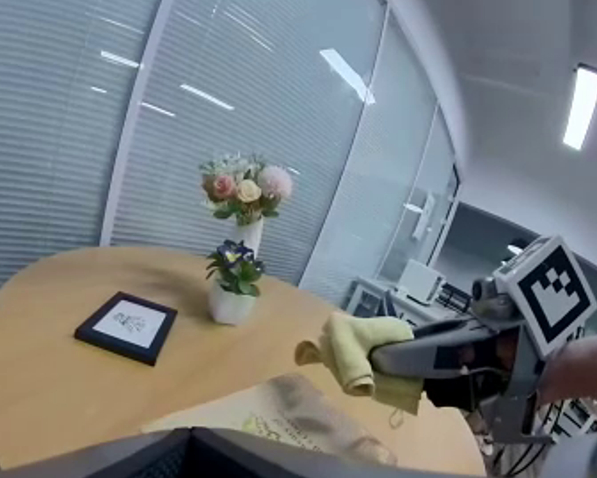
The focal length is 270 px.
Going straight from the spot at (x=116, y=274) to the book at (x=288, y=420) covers 45.1 cm.
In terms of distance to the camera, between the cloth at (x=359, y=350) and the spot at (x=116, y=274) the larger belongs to the spot at (x=116, y=274).
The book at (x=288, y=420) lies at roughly 21.8 cm from the camera.
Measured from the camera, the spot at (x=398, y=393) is 23.4 cm away.
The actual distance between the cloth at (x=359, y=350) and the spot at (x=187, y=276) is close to 50.7 cm.
